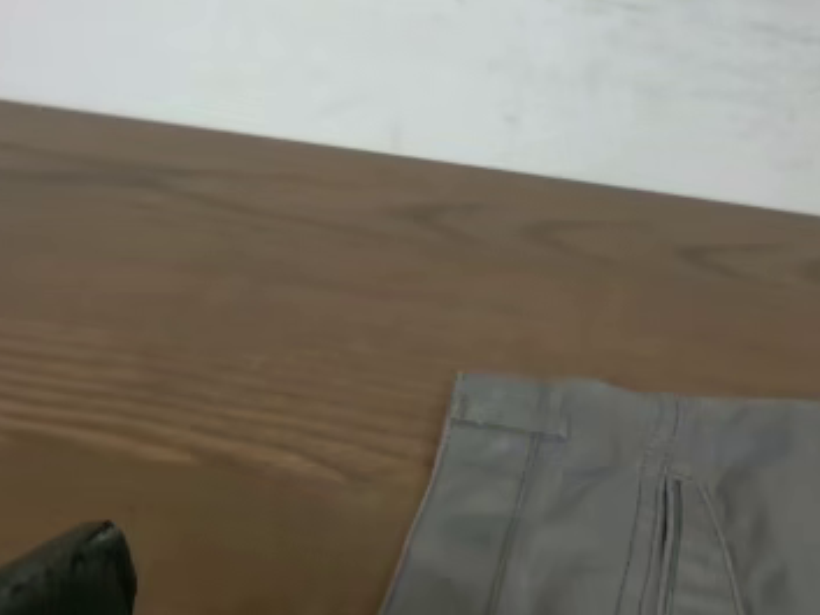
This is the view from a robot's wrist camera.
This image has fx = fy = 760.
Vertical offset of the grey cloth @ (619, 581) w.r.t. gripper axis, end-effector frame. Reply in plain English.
Approximately 6.3 in down.
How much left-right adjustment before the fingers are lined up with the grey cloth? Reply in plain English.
Around 2.0 in to the right.
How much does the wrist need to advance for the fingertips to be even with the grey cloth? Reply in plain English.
The grey cloth is 5.7 in ahead.
